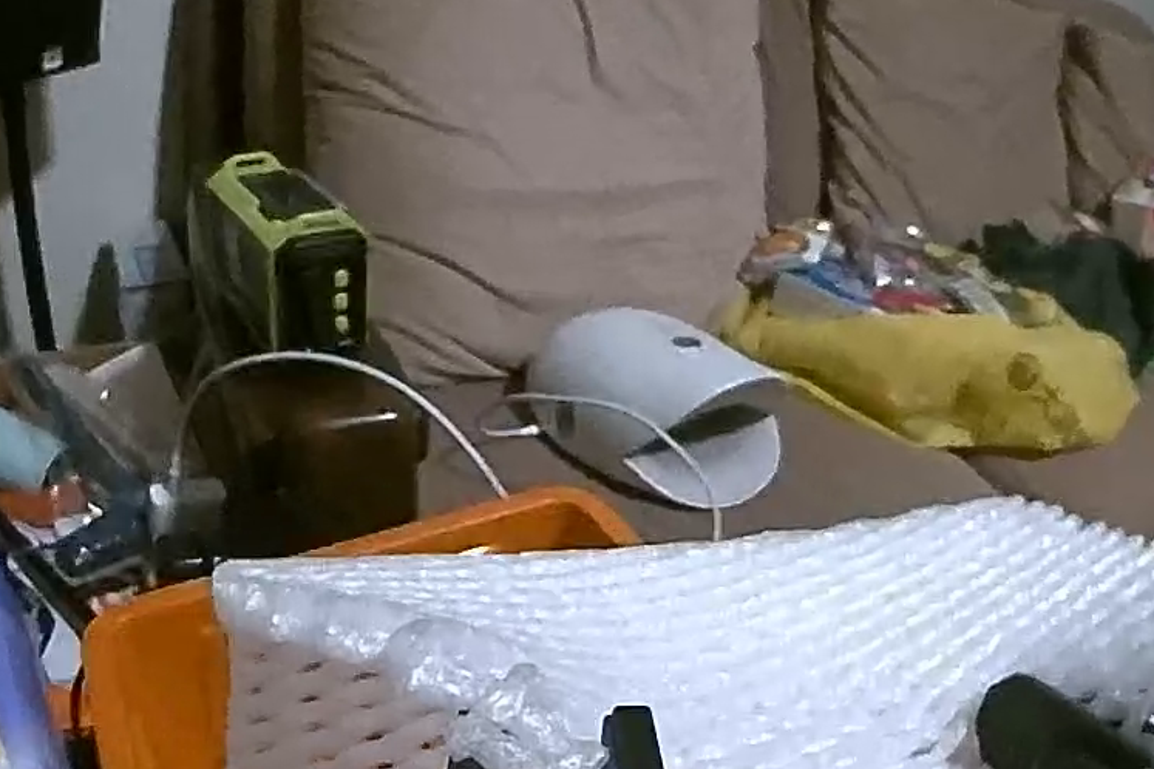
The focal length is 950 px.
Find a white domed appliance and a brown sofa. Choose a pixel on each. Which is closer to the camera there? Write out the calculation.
White domed appliance: pixel (666, 406), depth ~ 68.0 cm
Brown sofa: pixel (560, 147), depth ~ 87.4 cm
Comparison: 68.0 < 87.4
Closer: white domed appliance
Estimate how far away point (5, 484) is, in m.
0.642
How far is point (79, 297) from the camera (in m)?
1.058
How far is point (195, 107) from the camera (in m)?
0.966
